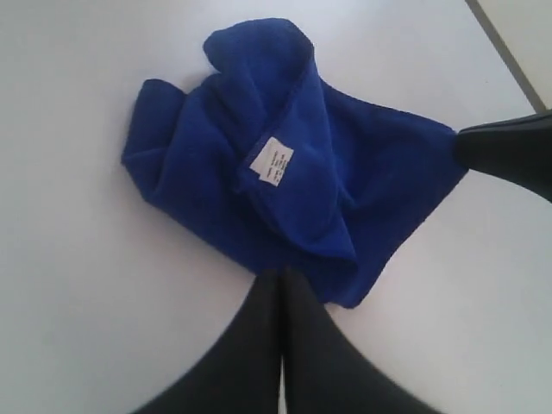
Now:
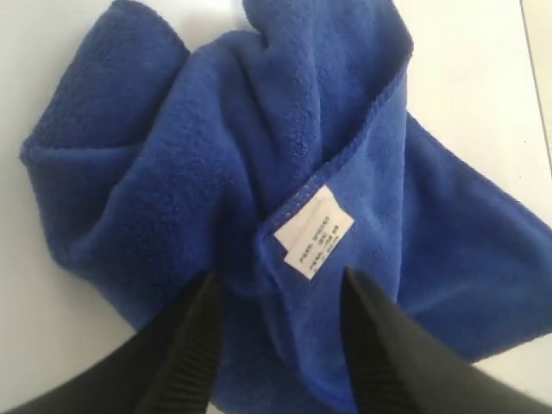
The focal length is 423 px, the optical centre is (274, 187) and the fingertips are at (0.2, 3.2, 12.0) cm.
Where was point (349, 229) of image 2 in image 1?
[293, 155]
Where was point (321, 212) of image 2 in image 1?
[272, 150]
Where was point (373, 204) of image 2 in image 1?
[308, 141]
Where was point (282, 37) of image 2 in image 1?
[228, 70]
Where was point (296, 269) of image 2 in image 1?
[267, 182]
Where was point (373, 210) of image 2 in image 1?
[309, 144]
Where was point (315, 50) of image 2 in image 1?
[250, 71]
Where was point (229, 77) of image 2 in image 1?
[208, 99]
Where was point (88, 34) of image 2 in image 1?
[136, 102]
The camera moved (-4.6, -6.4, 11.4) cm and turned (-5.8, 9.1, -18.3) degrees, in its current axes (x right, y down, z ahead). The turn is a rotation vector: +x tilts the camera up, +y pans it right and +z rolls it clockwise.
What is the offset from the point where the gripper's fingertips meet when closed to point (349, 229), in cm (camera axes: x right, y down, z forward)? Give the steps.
Same point in image 1: (293, 155)
Lens distortion: small
With the camera's turn undone = (293, 155) rotated by (5.8, -9.1, 18.3) degrees = (243, 109)
Disparity in y = 109 − 229 = -120 px
Pixels from centre = 109 − 187 = -78 px
Depth = (focal length × move down − pixels from centre × move ahead) / disparity = (423 × (-6.4) − (-78) × 11.4) / (-120) = (-2707.2 − (-889.2)) / (-120) = -1818 / (-120) = 15.2 cm
Right of the camera = (x − centre x) × depth / focal length = (349 − 274) × 15.2 / 423 = 2.7 cm
Down from the camera = (y − centre y) × depth / focal length = (229 − 187) × 15.2 / 423 = 1.5 cm
From the fingertips = (right, down, depth) − fingertips = (2.7, 1.5, 15.2) − (0.2, 3.2, 12.0) = (2.5, -1.7, 3.2) cm
Between the fingers? no
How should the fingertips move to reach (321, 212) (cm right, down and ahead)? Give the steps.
Same point in image 1: (272, 150)
Lens distortion: small
With the camera's turn undone = (272, 150) rotated by (5.8, -9.1, 18.3) degrees = (224, 97)
Disparity in y = 97 − 212 = -115 px
Pixels from centre = 97 − 187 = -90 px
Depth = (focal length × move down − pixels from centre × move ahead) / disparity = (423 × (-6.4) − (-90) × 11.4) / (-115) = (-2707.2 − (-1026)) / (-115) = -1681.2 / (-115) = 14.6 cm
Right of the camera = (x − centre x) × depth / focal length = (321 − 274) × 14.6 / 423 = 1.6 cm
Down from the camera = (y − centre y) × depth / focal length = (212 − 187) × 14.6 / 423 = 0.9 cm
From the fingertips = (right, down, depth) − fingertips = (1.6, 0.9, 14.6) − (0.2, 3.2, 12.0) = (1.4, -2.3, 2.6) cm
Between the fingers? no
